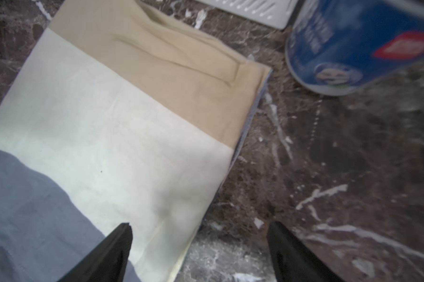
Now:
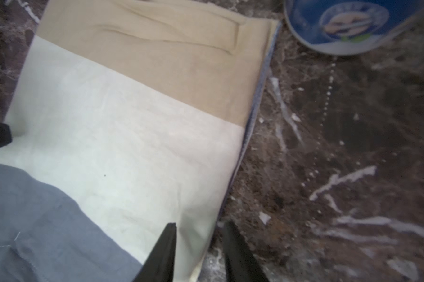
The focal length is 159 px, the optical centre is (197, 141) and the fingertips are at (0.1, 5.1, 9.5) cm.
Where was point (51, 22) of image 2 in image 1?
[66, 20]
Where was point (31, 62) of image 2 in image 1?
[39, 53]
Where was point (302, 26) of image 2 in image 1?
[299, 69]
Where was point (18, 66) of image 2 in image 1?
[21, 58]
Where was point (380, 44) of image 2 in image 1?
[354, 91]
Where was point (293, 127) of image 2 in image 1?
[286, 147]
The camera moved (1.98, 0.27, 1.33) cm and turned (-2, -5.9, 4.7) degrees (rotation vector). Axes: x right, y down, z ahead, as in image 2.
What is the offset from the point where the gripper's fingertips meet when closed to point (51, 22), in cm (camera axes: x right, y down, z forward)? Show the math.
Same point in image 1: (66, 20)
Lens distortion: small
Without the rotation = (66, 20) rotated by (2, 5.9, -4.7) degrees = (80, 31)
Disparity in x = 80 - 51 = 29 px
Pixels from centre = 80 - 197 = -117 px
Depth = (focal length × move right - pixels from centre × move ahead) / disparity = (159 × 1.98 - (-117) × 1.33) / 29 = (314.82 - (-155.61)) / 29 = 470.43 / 29 = 16.2 cm
Right of the camera ≈ -14.9 cm
Down from the camera ≈ -11.3 cm
Offset = (right, down, depth) - fingertips = (-14.9, -11.3, 16.2) - (0.1, 5.1, 9.5) = (-15.0, -16.4, 6.7) cm
Between the fingers? no
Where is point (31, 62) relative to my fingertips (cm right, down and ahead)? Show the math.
Same point in image 1: (39, 53)
Lens distortion: small
Without the rotation = (39, 53) rotated by (2, 5.9, -4.7) degrees = (60, 66)
Disparity in x = 60 - 31 = 29 px
Pixels from centre = 60 - 197 = -137 px
Depth = (focal length × move right - pixels from centre × move ahead) / disparity = (159 × 1.98 - (-137) × 1.33) / 29 = (314.82 - (-182.21)) / 29 = 497.03 / 29 = 17.1 cm
Right of the camera ≈ -17.9 cm
Down from the camera ≈ -8.0 cm
Offset = (right, down, depth) - fingertips = (-17.9, -8.0, 17.1) - (0.1, 5.1, 9.5) = (-18.0, -13.1, 7.6) cm
Between the fingers? no
